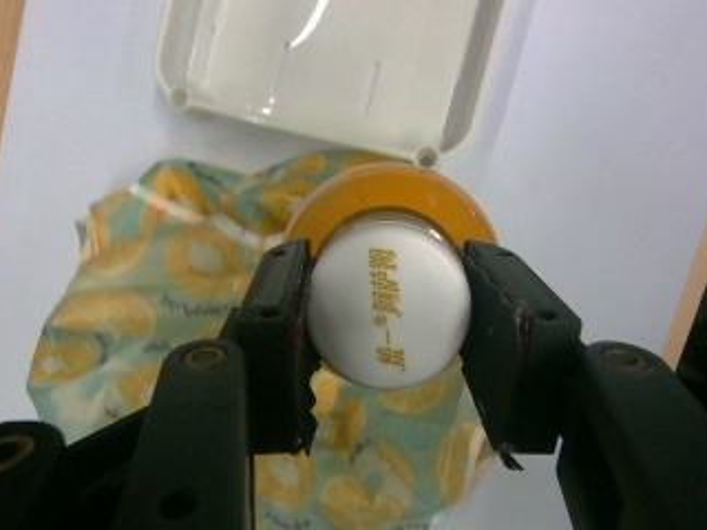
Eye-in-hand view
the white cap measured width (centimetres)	3
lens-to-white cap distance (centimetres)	9
